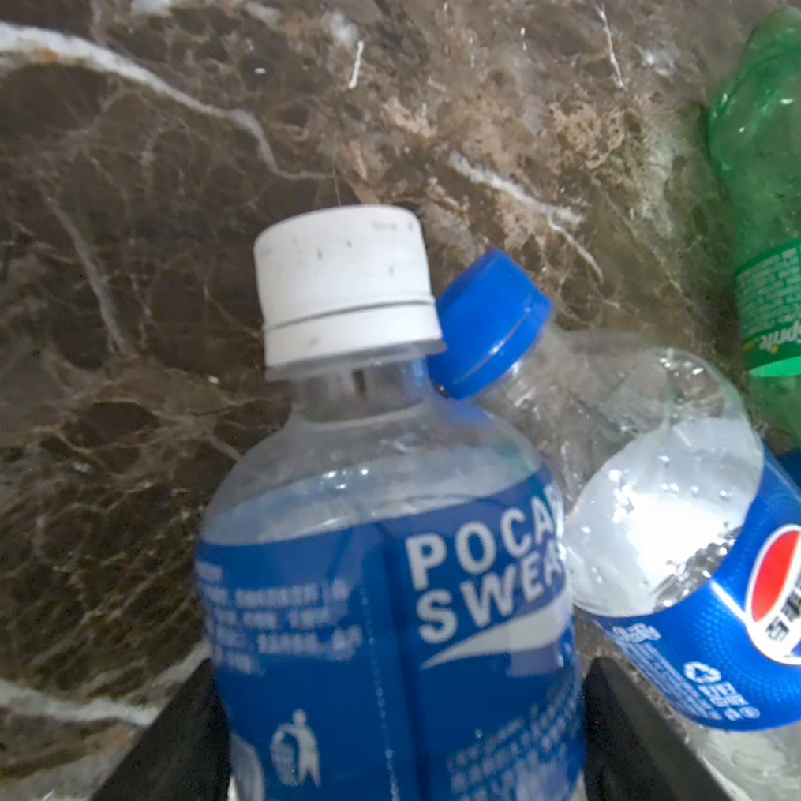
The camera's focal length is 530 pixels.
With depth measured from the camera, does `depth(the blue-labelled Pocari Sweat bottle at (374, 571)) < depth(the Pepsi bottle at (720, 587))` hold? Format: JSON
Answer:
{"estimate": "yes"}
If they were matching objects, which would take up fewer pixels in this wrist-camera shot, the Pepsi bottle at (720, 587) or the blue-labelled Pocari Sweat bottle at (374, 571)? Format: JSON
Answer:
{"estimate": "the Pepsi bottle"}
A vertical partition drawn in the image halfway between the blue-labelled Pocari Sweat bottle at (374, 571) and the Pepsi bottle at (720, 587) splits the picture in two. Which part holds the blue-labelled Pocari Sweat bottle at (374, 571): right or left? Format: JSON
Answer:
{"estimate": "left"}
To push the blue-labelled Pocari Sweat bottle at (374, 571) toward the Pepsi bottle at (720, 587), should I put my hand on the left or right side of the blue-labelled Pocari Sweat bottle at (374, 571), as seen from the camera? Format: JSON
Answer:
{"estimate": "left"}
